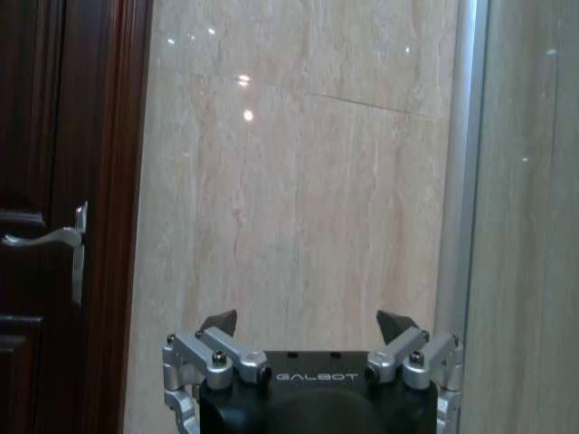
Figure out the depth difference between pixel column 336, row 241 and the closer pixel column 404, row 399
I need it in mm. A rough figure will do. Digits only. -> 364
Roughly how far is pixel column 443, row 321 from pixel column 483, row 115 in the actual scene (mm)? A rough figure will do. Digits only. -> 262
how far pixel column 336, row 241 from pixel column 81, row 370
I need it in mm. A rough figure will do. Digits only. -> 418
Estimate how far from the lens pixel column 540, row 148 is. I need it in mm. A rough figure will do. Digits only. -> 517
